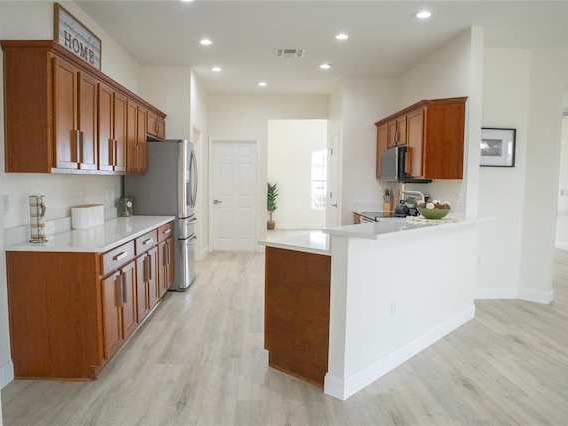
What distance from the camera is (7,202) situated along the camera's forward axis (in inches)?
101

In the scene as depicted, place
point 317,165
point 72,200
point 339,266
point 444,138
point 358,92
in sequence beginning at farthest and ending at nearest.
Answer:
point 317,165 → point 358,92 → point 444,138 → point 72,200 → point 339,266

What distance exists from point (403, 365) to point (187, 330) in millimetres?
1794

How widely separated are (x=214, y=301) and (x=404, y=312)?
7.05 feet

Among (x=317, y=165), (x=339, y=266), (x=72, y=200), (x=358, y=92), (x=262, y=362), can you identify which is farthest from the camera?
(x=317, y=165)

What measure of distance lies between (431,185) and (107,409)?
4058mm

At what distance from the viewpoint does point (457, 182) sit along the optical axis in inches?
168

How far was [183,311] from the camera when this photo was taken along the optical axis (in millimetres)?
4044

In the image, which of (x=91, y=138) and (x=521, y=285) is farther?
(x=521, y=285)

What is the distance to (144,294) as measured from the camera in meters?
3.55

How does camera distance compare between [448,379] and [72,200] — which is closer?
[448,379]

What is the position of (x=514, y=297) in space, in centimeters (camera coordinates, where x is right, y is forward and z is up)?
(262, 474, -96)

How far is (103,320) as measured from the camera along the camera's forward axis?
261cm

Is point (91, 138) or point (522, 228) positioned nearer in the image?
point (91, 138)

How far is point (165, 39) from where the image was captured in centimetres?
446

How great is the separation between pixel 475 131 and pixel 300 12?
2.06 meters

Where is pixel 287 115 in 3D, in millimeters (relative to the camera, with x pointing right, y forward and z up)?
(59, 7361, 1754)

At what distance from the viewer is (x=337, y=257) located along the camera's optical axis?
247cm

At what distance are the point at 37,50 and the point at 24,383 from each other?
209cm

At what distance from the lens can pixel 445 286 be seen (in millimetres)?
3538

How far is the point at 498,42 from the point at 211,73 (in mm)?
3632

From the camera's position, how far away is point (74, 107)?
287 cm

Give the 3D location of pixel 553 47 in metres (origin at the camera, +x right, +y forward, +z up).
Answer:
(2.85, 4.43, 1.75)
